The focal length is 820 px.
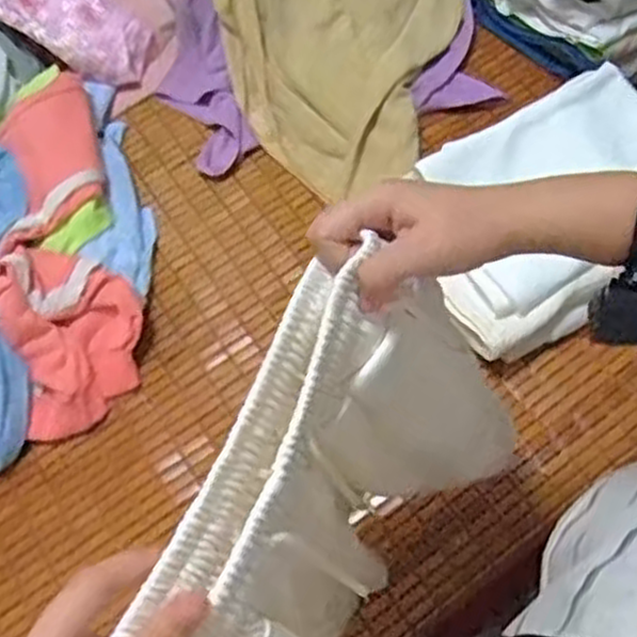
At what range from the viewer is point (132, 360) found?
95.7 centimetres

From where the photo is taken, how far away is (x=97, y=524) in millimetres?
915

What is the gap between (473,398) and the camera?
1.771 ft

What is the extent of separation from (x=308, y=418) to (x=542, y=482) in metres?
0.502

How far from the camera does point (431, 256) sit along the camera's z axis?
0.423 metres

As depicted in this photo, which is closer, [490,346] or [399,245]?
[399,245]

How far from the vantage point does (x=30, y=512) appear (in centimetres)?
93.0

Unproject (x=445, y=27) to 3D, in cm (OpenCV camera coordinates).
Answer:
(17.8, -40.9, 110.5)

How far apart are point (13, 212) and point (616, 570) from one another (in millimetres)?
823

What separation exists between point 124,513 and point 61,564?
0.243ft

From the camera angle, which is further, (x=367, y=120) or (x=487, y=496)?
(x=367, y=120)

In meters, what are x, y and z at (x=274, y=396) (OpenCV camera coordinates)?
(-0.020, 0.037, 0.412)

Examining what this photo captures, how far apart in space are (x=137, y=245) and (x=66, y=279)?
9.5 cm

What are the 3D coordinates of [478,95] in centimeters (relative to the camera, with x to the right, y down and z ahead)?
(21.3, -29.8, 105.3)

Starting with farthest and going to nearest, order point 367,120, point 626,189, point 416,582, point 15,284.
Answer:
1. point 367,120
2. point 15,284
3. point 416,582
4. point 626,189

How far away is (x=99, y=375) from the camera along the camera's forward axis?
95.5cm

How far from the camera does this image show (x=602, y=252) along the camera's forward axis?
1.380 ft

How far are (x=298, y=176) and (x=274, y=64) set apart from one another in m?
0.160

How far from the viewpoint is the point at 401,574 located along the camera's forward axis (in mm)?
817

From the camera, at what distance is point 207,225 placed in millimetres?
1049

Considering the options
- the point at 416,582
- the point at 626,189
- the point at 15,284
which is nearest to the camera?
the point at 626,189

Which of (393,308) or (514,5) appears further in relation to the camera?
(514,5)

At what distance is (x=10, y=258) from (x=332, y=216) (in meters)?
0.625
